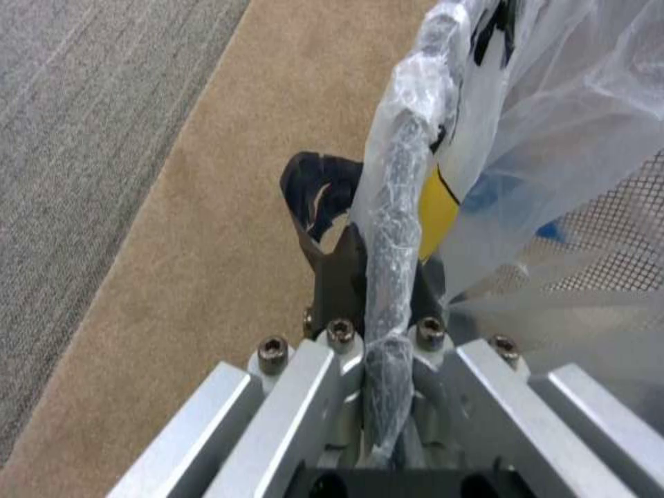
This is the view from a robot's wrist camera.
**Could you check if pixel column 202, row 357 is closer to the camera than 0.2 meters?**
No

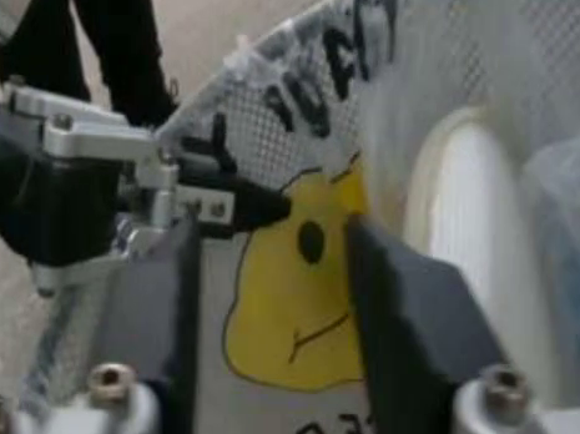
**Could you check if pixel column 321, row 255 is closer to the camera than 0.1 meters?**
No

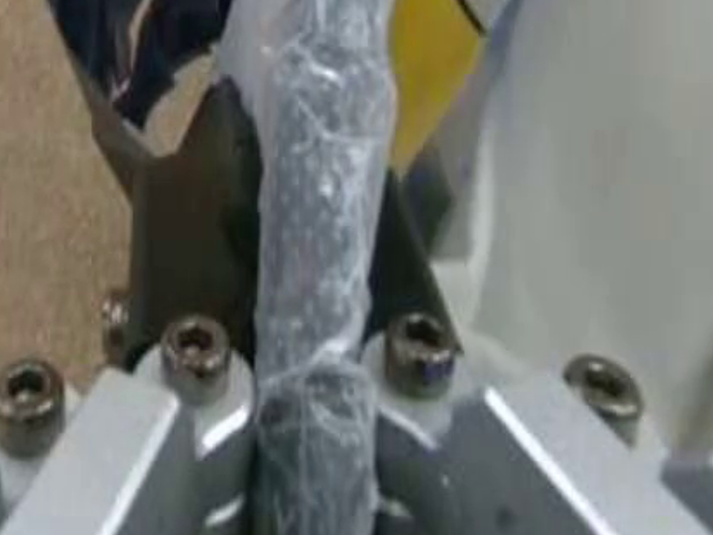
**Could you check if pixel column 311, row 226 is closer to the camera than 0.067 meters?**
No

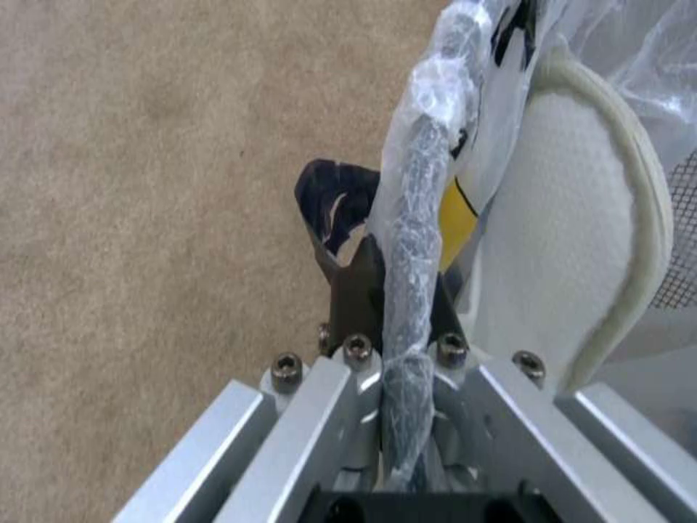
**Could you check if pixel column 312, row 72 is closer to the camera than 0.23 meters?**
No

